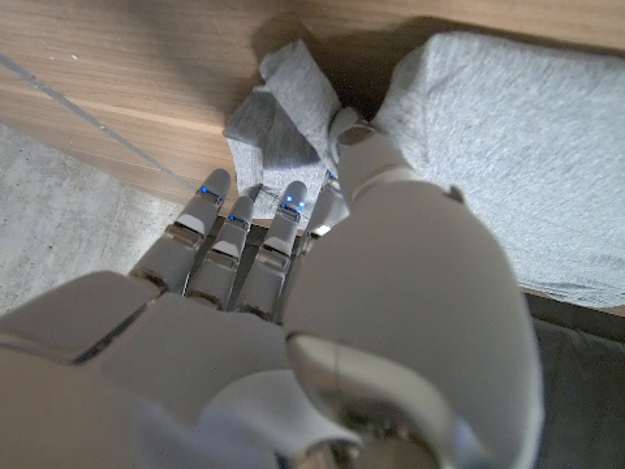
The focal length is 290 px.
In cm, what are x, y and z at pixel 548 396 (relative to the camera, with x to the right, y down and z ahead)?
(47.7, 30.9, 65.6)

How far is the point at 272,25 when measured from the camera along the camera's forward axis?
0.119 meters

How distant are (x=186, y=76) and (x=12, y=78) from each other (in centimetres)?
18.5

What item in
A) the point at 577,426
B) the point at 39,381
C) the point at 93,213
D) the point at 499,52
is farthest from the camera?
the point at 577,426

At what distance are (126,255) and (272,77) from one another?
67.4cm

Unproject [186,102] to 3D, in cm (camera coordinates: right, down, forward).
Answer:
(-8.8, -8.5, 19.3)

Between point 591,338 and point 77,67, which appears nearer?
point 77,67

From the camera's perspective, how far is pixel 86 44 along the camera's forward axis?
0.496 feet

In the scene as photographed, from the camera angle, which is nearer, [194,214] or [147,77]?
[194,214]

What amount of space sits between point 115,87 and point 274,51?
0.460 ft

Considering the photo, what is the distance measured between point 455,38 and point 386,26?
0.077 ft

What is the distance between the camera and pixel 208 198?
0.134m

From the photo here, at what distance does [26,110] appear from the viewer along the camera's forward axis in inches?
11.03

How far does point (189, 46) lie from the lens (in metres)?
0.138

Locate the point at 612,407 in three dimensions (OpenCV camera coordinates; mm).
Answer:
(587, 318, 652)

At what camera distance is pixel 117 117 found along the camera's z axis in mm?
243

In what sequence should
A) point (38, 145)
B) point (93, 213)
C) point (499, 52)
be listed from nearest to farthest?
point (499, 52) → point (38, 145) → point (93, 213)

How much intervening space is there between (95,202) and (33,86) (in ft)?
1.205

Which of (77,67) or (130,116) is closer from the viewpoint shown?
(77,67)

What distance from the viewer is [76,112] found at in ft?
0.835

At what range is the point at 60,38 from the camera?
15.0 cm

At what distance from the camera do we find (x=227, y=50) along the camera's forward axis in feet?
0.449

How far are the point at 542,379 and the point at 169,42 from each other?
838 mm
